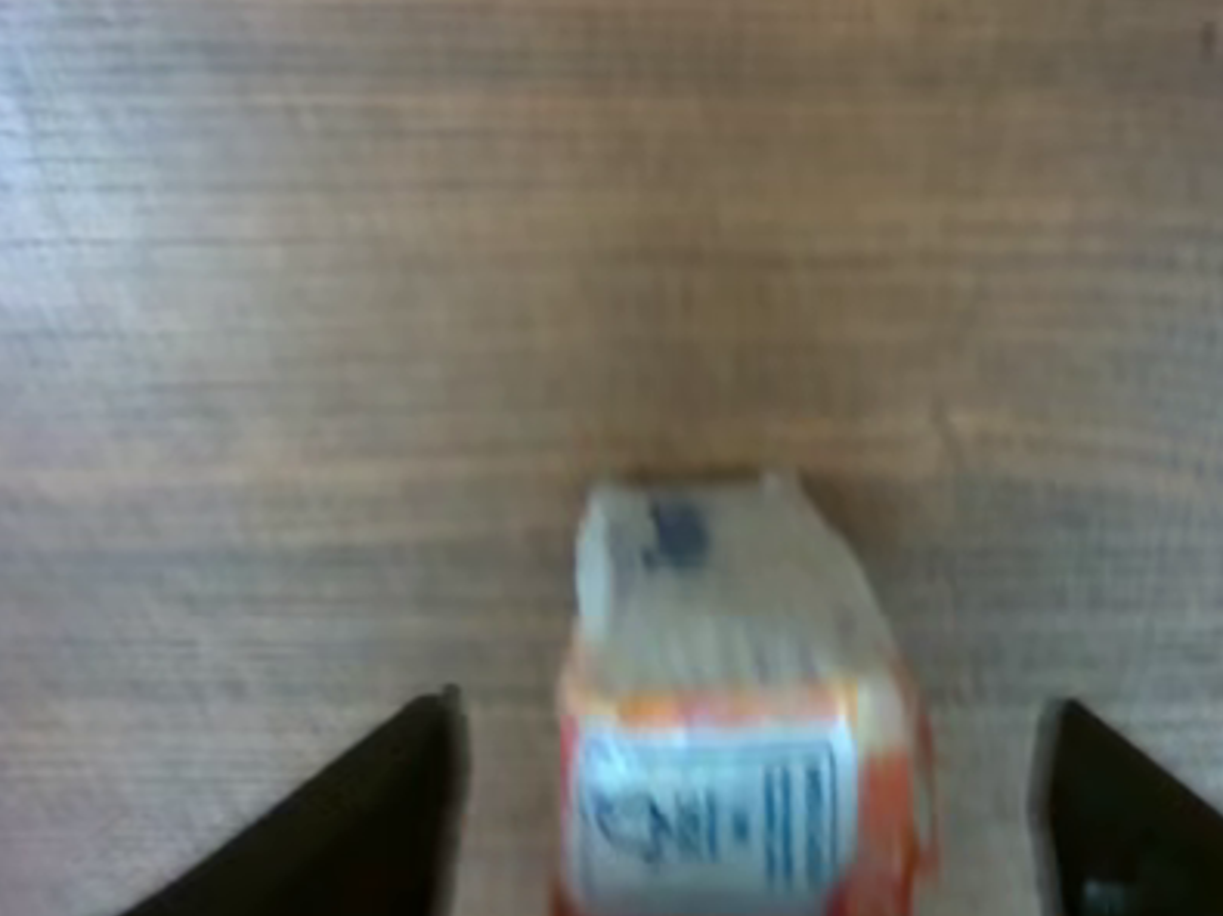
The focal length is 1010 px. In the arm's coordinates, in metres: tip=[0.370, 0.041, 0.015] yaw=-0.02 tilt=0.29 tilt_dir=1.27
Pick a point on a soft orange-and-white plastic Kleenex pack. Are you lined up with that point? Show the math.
Soft orange-and-white plastic Kleenex pack: pixel (741, 716)
Where the gripper would land: (746, 746)
Offset right in the image ≈ -0.002 m
Offset up in the image ≈ 0.015 m
Image right, in the arm's axes = (cos(yaw), sin(yaw)) = (cos(-0.02), sin(-0.02)) = (1.000, -0.020)
Image up, in the arm's axes = (-sin(yaw), cos(yaw)) = (0.020, 1.000)
Move = offset right · image right + offset up · image up = -0.002 · (1.000, -0.020) + 0.015 · (0.020, 1.000) = (-0.002, 0.015) m
New position = tip + move = (0.370, 0.041) + (-0.002, 0.015) = (0.368, 0.056) m
Length of the move = √((-0.002)² + 0.015²) = 0.015 m
Lined up (within 0.02 m)? 0.015 < 0.02, so yes
